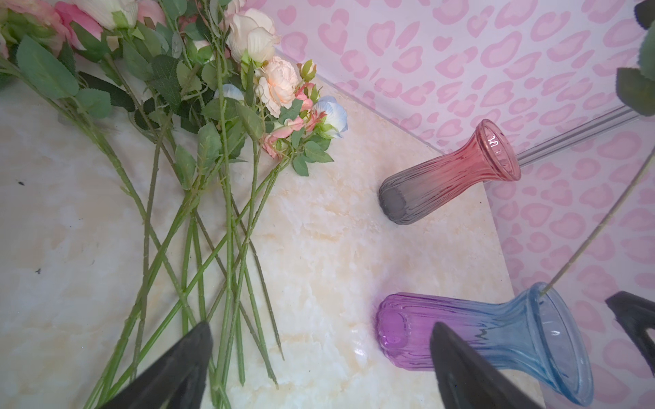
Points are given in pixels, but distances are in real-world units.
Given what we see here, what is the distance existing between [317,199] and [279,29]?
0.349m

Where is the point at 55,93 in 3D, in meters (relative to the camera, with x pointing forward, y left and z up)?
(0.221, 0.255, 0.101)

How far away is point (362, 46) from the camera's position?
498mm

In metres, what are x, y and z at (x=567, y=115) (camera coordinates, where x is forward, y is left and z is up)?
(0.627, -0.682, 0.227)

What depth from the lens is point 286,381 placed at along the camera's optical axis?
11.20 inches

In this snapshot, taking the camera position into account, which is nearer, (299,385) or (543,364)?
(543,364)

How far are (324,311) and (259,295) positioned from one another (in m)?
0.102

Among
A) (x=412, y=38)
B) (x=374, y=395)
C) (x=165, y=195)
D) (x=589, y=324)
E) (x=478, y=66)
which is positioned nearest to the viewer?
(x=165, y=195)

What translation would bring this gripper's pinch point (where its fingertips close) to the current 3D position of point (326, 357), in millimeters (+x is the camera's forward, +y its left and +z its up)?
(227, -12, -150)

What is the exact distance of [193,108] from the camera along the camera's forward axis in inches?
11.93

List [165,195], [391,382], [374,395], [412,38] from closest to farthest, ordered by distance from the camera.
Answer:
[165,195]
[374,395]
[391,382]
[412,38]

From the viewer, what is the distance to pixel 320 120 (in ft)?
1.383

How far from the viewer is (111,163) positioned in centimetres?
26.5

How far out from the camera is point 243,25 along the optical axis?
28.6 centimetres

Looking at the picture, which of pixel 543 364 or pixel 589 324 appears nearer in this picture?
pixel 543 364

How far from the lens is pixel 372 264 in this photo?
42.1 cm

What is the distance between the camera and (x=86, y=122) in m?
0.240

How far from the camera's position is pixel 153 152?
0.958ft

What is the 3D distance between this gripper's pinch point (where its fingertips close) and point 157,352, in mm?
232

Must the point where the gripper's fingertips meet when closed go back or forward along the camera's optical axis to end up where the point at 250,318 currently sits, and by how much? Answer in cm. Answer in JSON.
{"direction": "forward", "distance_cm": 19.5}

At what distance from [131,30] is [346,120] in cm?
32.7

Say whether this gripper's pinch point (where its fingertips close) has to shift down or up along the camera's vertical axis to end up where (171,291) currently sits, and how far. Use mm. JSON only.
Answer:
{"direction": "down", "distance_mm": 40}

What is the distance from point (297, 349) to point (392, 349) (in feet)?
0.480

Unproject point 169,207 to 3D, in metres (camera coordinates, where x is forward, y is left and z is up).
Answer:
(0.281, 0.183, -0.003)

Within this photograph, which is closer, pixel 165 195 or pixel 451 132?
pixel 165 195

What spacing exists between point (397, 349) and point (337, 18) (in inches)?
22.26

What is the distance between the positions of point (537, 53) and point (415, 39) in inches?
10.74
